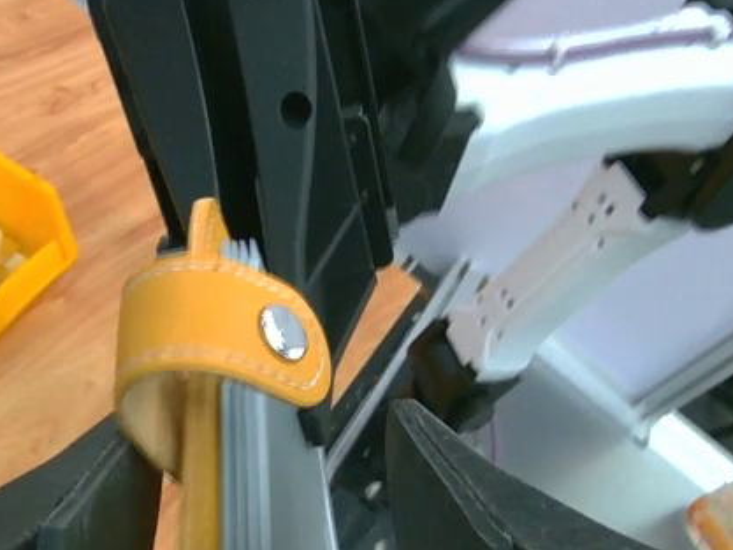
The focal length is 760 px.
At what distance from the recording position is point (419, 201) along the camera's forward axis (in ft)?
1.129

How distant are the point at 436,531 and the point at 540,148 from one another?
32.2 centimetres

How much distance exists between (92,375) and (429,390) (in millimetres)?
284

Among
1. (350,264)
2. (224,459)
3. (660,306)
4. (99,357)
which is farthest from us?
(660,306)

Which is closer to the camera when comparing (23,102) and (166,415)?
(166,415)

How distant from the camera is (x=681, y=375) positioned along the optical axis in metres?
0.940

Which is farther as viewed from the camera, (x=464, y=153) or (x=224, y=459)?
(x=464, y=153)

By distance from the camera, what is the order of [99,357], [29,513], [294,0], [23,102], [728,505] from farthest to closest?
[728,505], [23,102], [99,357], [294,0], [29,513]

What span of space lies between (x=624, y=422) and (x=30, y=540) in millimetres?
958

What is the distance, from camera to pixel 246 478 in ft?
0.358

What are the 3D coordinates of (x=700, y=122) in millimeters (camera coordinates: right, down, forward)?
(175, -81, 429)

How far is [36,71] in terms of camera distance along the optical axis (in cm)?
79.5

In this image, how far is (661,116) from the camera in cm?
41.4

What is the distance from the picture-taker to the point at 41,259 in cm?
59.2

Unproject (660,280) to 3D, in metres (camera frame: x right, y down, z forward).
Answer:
(0.326, 0.007, 0.898)

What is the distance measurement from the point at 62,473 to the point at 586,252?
48.6 centimetres

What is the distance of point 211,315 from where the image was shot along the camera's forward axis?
0.370 feet

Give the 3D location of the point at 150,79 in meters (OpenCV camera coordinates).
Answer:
(-0.053, -0.048, 0.183)

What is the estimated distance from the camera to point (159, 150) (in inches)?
7.30

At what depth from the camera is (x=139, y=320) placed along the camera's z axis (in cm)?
11.5

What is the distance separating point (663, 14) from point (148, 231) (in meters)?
0.538

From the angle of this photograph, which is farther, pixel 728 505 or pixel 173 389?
pixel 728 505
